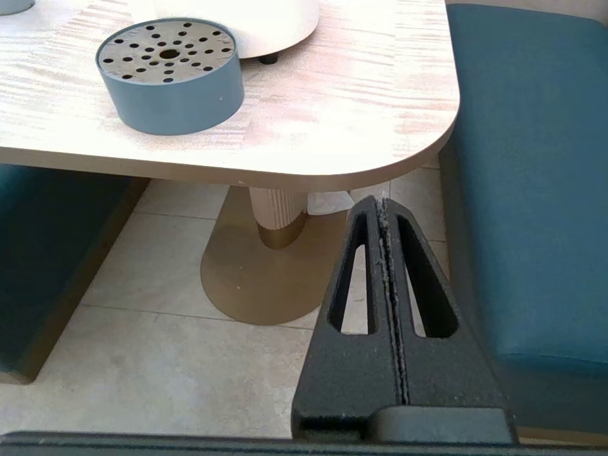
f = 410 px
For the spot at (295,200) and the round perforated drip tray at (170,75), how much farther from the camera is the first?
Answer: Approx. 75.6 centimeters.
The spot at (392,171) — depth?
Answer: Approx. 34.5 centimeters.
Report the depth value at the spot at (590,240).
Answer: Approx. 63.7 centimeters.
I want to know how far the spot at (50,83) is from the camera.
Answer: Approx. 43.9 centimeters.
